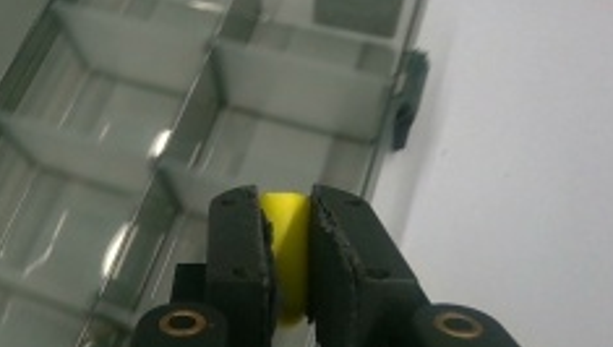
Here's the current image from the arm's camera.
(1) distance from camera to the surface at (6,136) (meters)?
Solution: Somewhere near 0.193 meters.
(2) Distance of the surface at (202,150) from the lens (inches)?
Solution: Roughly 8.7 inches.
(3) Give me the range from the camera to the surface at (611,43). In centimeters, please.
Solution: Close to 25.2 centimeters.
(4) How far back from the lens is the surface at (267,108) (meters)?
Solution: Its depth is about 0.224 meters.
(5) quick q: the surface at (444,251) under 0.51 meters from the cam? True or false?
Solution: True
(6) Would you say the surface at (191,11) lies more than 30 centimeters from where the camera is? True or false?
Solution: False
